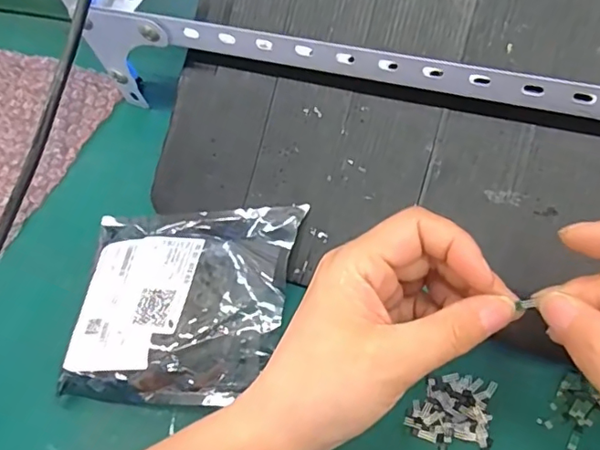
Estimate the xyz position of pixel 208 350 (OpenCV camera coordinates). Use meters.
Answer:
(-0.047, 0.066, 0.288)

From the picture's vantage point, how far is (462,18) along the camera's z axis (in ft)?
1.006

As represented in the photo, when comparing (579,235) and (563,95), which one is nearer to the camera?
(579,235)

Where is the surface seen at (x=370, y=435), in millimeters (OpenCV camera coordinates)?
(36, 108, 276)

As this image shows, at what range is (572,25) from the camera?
28.6 cm

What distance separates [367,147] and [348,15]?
0.082 meters

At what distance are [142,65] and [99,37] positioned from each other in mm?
83

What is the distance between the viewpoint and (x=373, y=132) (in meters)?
0.323

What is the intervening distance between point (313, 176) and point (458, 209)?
0.089 m

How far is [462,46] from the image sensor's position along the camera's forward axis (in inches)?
12.05

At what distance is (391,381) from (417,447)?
0.089 meters

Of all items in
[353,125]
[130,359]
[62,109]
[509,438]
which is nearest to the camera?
[509,438]

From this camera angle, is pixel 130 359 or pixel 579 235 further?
pixel 130 359

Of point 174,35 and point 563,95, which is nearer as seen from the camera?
point 563,95

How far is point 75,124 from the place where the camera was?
42.9cm

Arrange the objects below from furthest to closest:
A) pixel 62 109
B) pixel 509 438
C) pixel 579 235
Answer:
pixel 62 109, pixel 509 438, pixel 579 235

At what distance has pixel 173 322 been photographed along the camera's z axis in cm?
29.6

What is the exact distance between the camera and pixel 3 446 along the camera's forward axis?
31.4cm

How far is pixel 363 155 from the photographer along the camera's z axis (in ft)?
1.064

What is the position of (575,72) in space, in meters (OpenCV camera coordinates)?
(0.151, -0.083, 0.285)

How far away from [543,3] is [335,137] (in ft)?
0.454

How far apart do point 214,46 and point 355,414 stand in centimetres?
23.6

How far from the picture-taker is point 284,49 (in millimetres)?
319
